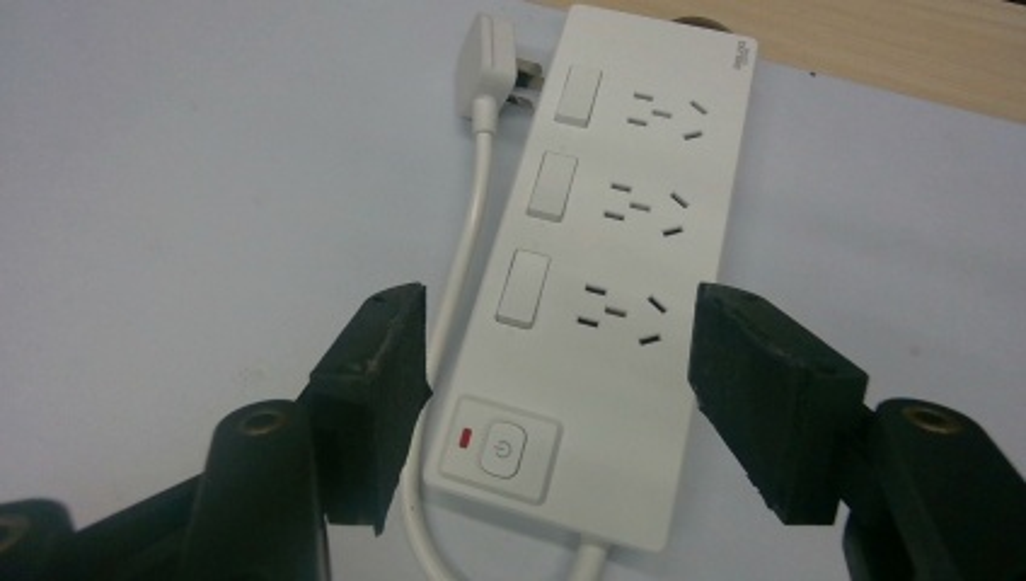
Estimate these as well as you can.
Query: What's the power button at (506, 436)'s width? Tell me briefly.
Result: Roughly 0.013 metres.
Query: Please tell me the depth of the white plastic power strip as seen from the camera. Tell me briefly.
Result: Looks like 0.185 metres.
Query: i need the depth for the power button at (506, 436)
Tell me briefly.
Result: Maybe 0.181 metres.
